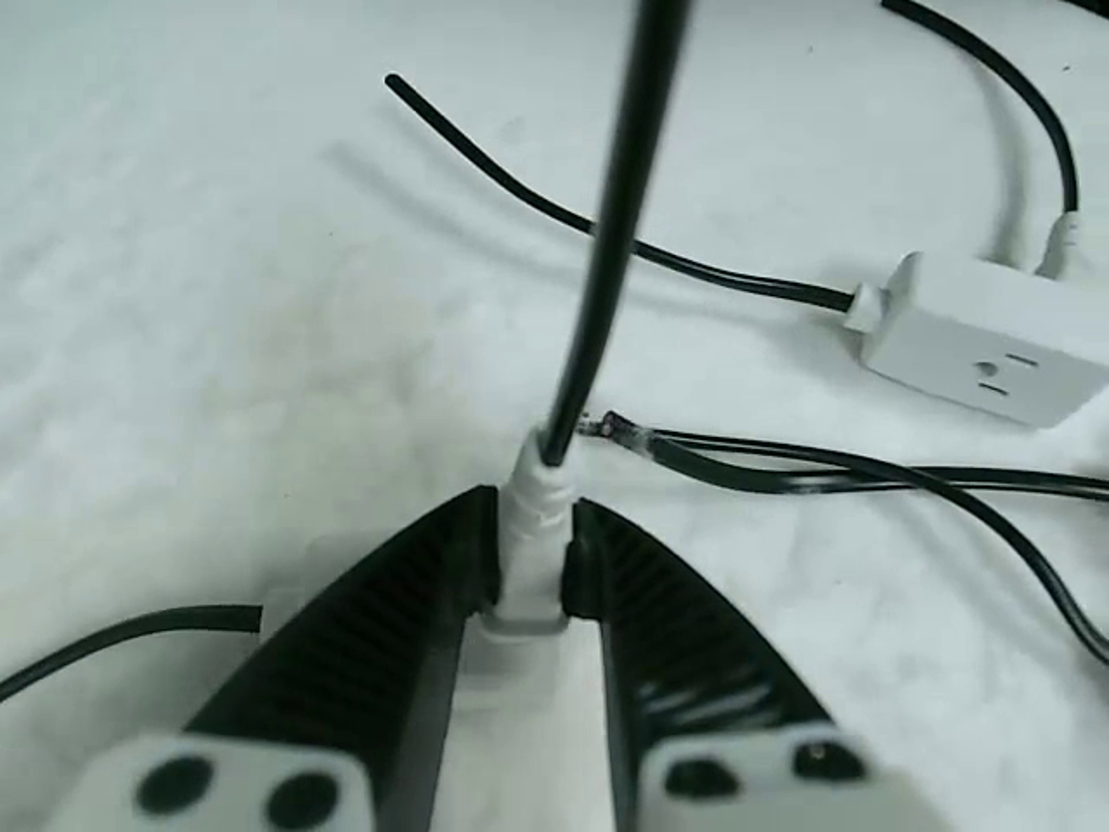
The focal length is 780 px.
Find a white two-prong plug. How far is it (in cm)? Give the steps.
Pixel: (536, 493)
Opposite edges: (498, 531), (570, 537)
Size in pixels = sqrt((570 - 498)**2 + (537 - 531)**2) = 72 px
Real size ~ 1.2 cm
Depth = focal length * real size / size in pixels = 780 * 1.2 / 72 = 13.0 cm
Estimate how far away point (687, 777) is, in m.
0.076
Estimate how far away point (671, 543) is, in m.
0.173
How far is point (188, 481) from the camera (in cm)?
18.0
